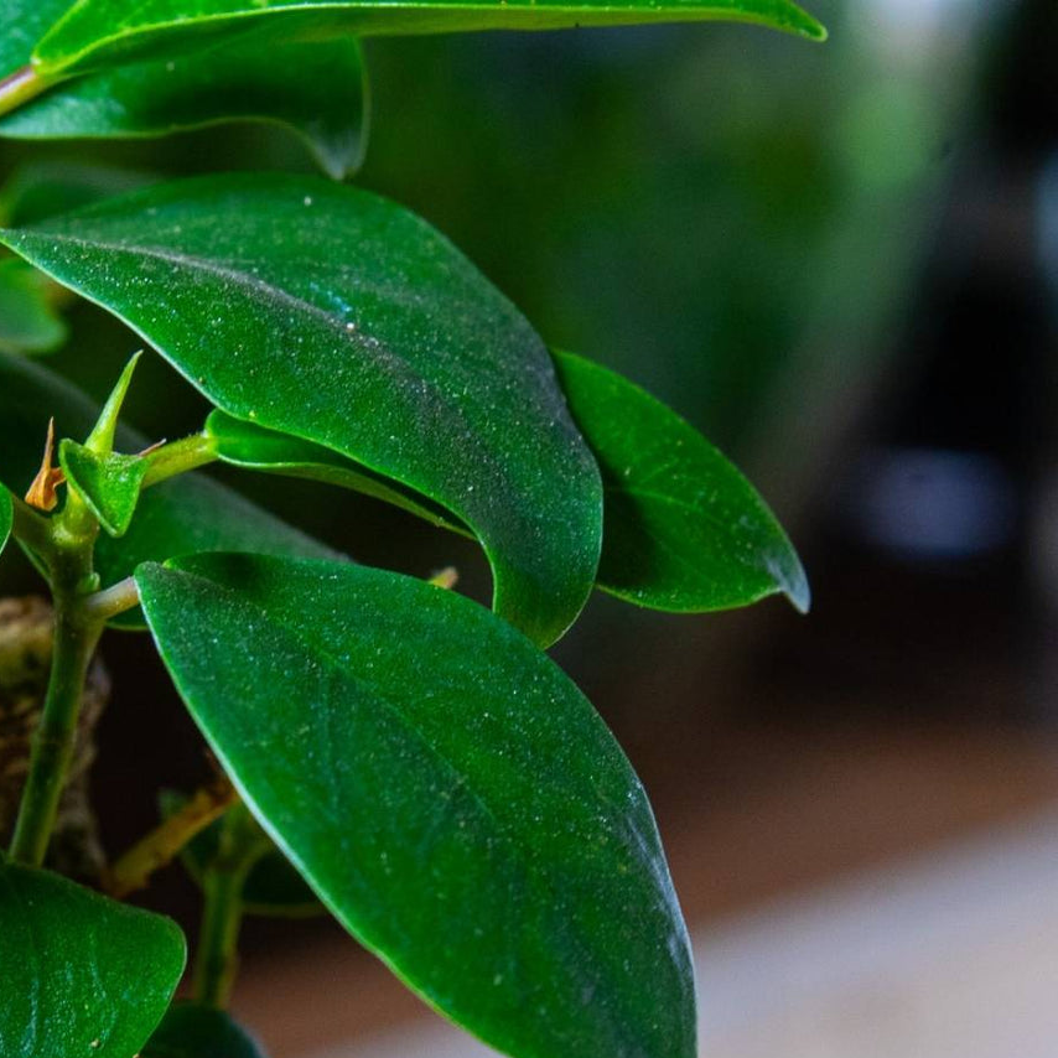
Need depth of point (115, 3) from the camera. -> Roughly 31.9 cm.
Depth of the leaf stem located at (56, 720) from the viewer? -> Roughly 32.0 cm.
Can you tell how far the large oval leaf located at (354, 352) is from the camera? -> Roughly 29.9 cm.
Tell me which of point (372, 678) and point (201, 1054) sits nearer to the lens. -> Point (372, 678).
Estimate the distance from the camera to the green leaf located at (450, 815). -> Roughly 28.0 cm.
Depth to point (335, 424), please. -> Roughly 28.8 cm.
